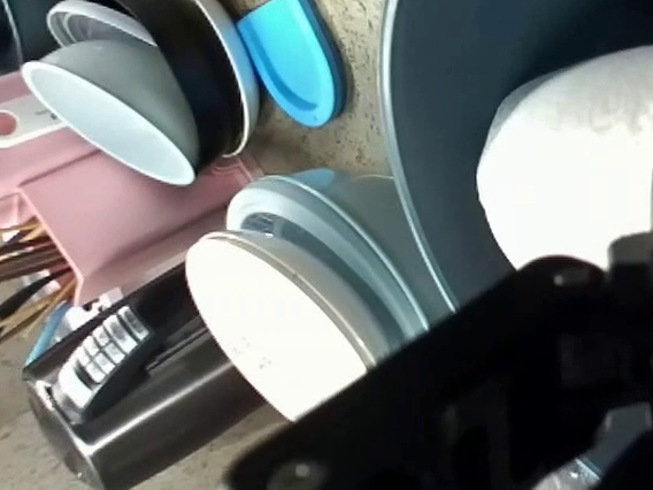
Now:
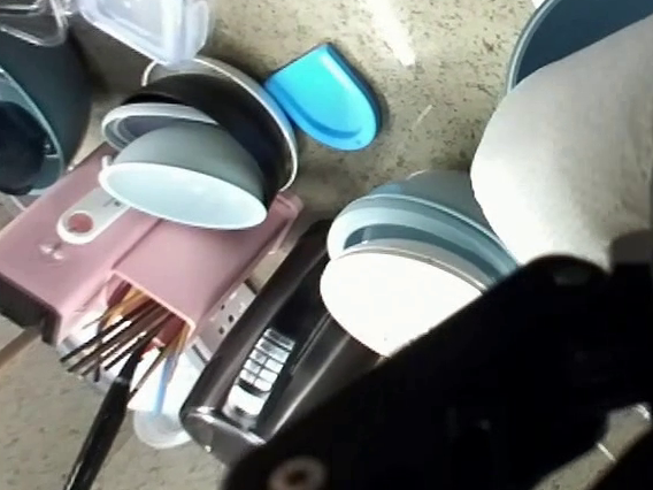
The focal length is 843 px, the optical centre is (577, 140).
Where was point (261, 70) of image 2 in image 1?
[239, 6]
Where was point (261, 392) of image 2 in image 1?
[92, 382]
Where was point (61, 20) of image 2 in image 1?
out of view
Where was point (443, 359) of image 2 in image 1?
on the gripper
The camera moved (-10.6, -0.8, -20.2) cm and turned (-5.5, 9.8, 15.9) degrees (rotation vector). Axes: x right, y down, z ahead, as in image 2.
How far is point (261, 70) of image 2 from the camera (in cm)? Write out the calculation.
Same point in image 1: (239, 6)
Lens distortion: small
With the camera's turn undone = (239, 6) rotated by (5.5, -9.8, -15.9) degrees = (13, 37)
Shift in x = 13 - 261 = -248 px
Pixels from centre = 13 - 577 = -564 px
Depth = (focal length × move right - pixels from centre × move ahead) / shift = (843 × (-10.6) - (-564) × (-20.2)) / (-248) = (-8935.8 - 11392.8) / (-248) = -20328.6 / (-248) = 82.0 cm
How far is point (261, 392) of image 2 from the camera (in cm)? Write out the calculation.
Same point in image 1: (92, 382)
Lens distortion: small
With the camera's turn undone = (92, 382) rotated by (5.5, -9.8, -15.9) degrees = (-15, 473)
Shift in x = -15 - 261 = -276 px
Pixels from centre = -15 - 577 = -592 px
Depth = (focal length × move right - pixels from centre × move ahead) / shift = (843 × (-10.6) - (-592) × (-20.2)) / (-276) = (-8935.8 - 11958.4) / (-276) = -20894.2 / (-276) = 75.7 cm
